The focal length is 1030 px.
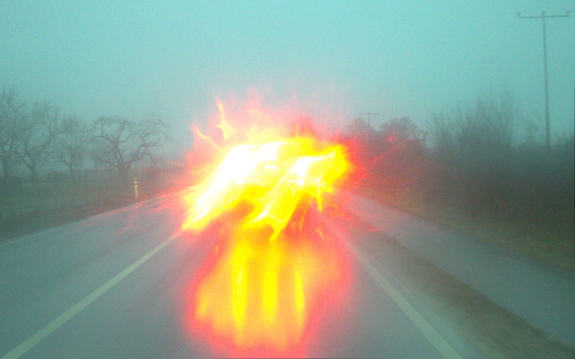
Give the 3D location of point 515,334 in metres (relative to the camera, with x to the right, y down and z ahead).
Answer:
(2.25, 1.54, 10.05)

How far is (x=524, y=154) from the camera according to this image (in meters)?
26.7

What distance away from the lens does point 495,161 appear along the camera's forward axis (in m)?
29.3

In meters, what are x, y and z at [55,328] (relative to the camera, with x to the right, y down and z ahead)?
(-2.08, 1.37, 9.26)

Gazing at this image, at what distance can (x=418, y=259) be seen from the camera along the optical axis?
1792cm

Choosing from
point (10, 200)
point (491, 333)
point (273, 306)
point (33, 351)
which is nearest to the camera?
point (33, 351)

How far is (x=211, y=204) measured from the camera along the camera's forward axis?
21.7m

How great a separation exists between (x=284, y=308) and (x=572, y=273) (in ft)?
23.5

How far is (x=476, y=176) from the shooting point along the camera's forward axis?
37857 mm

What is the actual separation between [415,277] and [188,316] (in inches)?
213

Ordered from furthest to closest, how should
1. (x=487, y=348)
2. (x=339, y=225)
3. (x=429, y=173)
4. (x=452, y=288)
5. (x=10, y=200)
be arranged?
(x=429, y=173)
(x=10, y=200)
(x=339, y=225)
(x=452, y=288)
(x=487, y=348)

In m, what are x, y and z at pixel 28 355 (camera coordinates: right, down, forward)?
(-2.02, 1.40, 8.07)

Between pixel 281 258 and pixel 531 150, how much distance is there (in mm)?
8409

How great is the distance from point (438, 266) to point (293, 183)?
599cm

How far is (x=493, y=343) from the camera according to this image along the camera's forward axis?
9143 millimetres

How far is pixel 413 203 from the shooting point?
41908 millimetres

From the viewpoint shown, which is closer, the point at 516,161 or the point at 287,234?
the point at 287,234

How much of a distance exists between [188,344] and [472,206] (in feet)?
78.4

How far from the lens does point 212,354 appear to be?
8.12m

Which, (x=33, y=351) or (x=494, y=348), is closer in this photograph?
(x=33, y=351)

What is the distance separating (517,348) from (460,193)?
29.2 metres

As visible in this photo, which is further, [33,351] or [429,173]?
[429,173]

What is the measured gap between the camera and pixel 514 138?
29.6 metres
